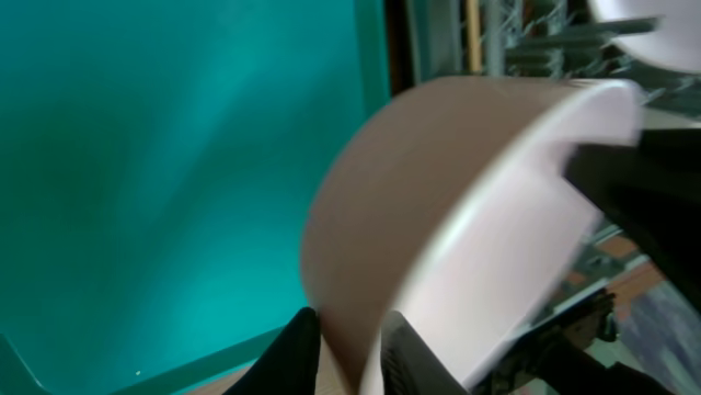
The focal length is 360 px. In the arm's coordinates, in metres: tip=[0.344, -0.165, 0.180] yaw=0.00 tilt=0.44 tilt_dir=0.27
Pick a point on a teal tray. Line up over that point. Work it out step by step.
Teal tray: at (186, 105)
Where the gripper would land: (347, 324)
Gap right in the image: about -0.031 m
Gap up in the image: about 0.043 m
Image right, in the arm's axes = (cos(yaw), sin(yaw)) = (cos(0.00), sin(0.00)) = (1.000, 0.000)
Image up, in the arm's axes = (-sin(yaw), cos(yaw)) = (0.000, 1.000)
Move = gap right * image right + gap up * image up = -0.031 * (1.000, 0.000) + 0.043 * (0.000, 1.000) = (-0.031, 0.043) m
New position = tip + move = (0.344, -0.165) + (-0.031, 0.043) = (0.313, -0.122) m
Length of the move = sqrt((-0.031)^2 + 0.043^2) = 0.053 m
Lined up before the move (within 0.02 m)? 0.053 >= 0.02, so no
